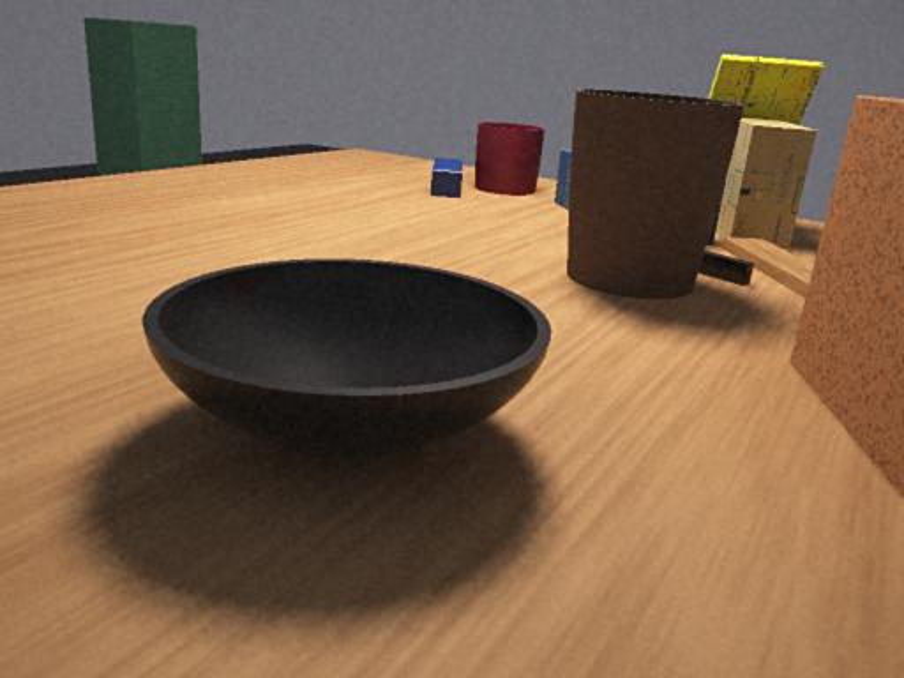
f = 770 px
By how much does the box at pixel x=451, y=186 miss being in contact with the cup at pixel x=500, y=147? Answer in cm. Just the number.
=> 1.3
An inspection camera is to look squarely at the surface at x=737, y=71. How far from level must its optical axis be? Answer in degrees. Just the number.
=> 28
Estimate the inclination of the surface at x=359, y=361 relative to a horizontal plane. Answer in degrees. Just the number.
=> 34
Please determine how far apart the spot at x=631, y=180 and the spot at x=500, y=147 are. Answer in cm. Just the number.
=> 33.2
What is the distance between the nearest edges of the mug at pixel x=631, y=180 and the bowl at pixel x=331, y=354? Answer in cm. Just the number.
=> 16.1
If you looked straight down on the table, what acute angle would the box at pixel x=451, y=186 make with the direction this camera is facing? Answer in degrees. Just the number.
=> 1
